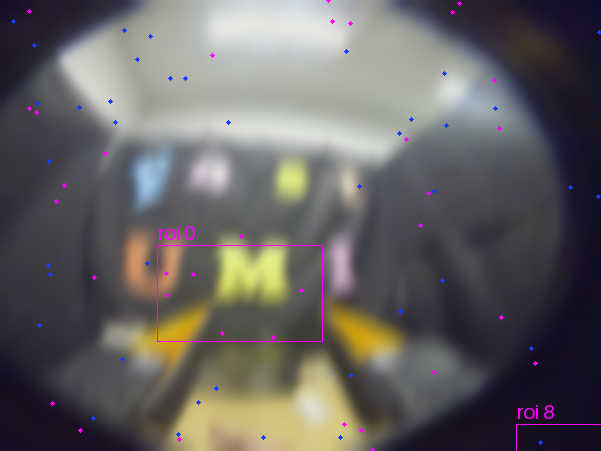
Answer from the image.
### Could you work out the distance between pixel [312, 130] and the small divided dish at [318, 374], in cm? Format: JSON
{"estimate_cm": 229}

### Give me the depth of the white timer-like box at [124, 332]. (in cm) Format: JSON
{"estimate_cm": 42}

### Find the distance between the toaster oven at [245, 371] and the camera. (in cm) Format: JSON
{"estimate_cm": 39}

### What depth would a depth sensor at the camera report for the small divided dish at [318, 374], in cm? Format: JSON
{"estimate_cm": 56}

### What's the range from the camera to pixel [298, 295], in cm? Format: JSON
{"estimate_cm": 92}

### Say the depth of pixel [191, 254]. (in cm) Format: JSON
{"estimate_cm": 82}

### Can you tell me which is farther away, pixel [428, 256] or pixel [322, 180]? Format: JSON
{"estimate": "pixel [322, 180]"}

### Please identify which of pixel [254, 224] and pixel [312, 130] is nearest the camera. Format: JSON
{"estimate": "pixel [254, 224]"}

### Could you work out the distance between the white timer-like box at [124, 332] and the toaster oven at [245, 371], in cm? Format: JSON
{"estimate_cm": 51}

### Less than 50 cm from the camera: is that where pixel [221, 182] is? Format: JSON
{"estimate": false}

